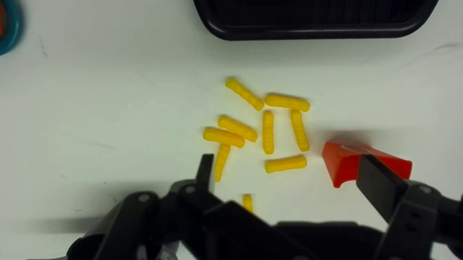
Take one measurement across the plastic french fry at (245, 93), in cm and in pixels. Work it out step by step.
Physical size ≈ 5.4 cm
Edge pixels: (227, 79), (262, 107)
Apparent size = √((262 − 227)² + (107 − 79)²) = 45 px
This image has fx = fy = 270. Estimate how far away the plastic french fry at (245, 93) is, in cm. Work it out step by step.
Depth = focal length × physical size ÷ apparent size = 270 × 5.4 ÷ 45 = 32.4 cm
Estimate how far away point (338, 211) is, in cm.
36.9
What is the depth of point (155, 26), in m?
0.308
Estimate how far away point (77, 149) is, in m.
0.357
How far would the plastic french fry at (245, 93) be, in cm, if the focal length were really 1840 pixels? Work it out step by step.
Depth = focal length × physical size ÷ apparent size = 1840 × 5.4 ÷ 45 = 220.8 cm
